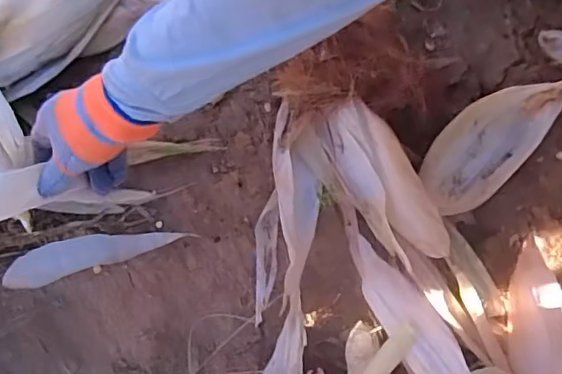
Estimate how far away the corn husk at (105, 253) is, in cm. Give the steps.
Edges: (4, 287), (180, 233)
Real size ≈ 17.8 cm
Size in pixels = √((180 - 4)² + (287 - 233)²) = 184 px
Focal length ≈ 560 px
Depth = focal length × real size / size in pixels = 560 × 17.8 / 184 = 54.2 cm
